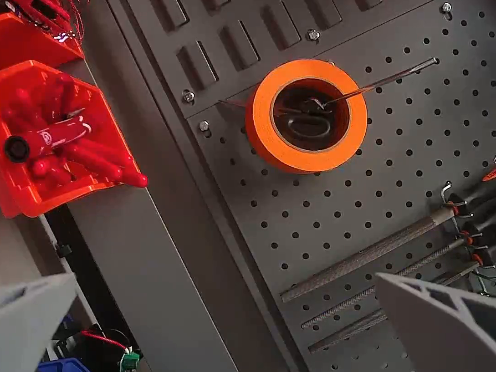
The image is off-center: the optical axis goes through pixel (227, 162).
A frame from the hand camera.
### Report the vector from the camera to the orange tape roll as three numbers in centimetres, with axes x right, y down, z forward.
[7.4, -2.3, 44.0]

